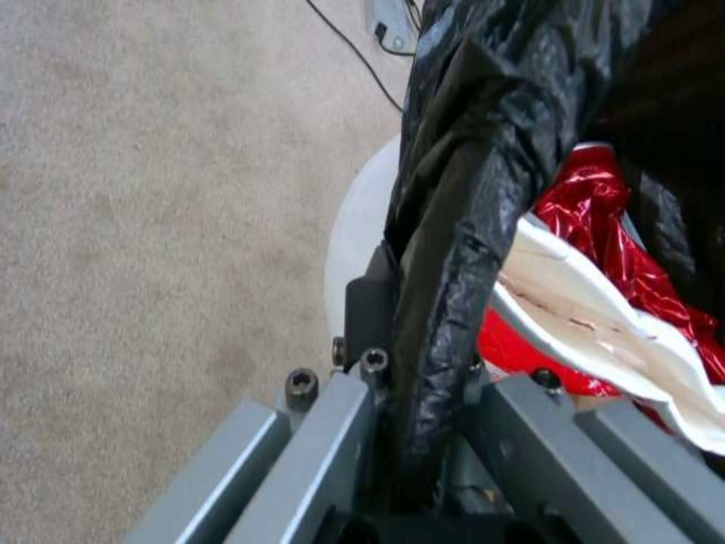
the black liner @ (460, 227) depth estimate: 0.073 meters
farther from viewpoint pixel (141, 433) vs pixel (668, 252): pixel (141, 433)
pixel (517, 181) camera depth: 0.075 meters
